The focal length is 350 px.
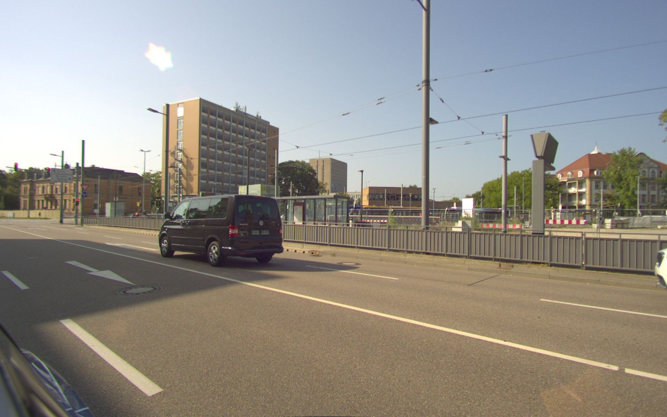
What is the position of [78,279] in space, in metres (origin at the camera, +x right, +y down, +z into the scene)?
(-5.52, 1.54, 7.65)

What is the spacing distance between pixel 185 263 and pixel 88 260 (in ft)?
10.6

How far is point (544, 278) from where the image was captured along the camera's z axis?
872 centimetres

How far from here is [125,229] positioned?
28.9 meters

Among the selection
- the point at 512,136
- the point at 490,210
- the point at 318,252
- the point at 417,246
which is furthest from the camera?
the point at 490,210

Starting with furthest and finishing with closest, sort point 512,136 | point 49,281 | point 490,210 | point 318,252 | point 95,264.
point 490,210 > point 512,136 > point 318,252 > point 95,264 > point 49,281

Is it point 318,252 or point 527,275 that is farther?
point 318,252

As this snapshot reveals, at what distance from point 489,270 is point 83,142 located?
43032 mm

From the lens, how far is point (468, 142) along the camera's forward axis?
67.9ft

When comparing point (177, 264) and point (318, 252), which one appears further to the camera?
point (318, 252)

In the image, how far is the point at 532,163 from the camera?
9.51m

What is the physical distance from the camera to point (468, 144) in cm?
2083

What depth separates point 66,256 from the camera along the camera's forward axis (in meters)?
11.6

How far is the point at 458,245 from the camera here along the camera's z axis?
35.4ft

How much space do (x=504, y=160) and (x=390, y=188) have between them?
187 ft

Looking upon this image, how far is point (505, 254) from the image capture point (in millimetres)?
9899

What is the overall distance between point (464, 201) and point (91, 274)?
45.6m

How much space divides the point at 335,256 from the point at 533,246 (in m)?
6.56

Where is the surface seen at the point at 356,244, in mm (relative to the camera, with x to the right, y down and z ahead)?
(1075, 1373, 13356)

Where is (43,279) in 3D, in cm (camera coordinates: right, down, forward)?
(-632, 156, 769)

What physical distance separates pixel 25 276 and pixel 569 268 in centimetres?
1320

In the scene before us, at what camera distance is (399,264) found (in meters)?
11.3

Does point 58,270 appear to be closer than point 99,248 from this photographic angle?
Yes
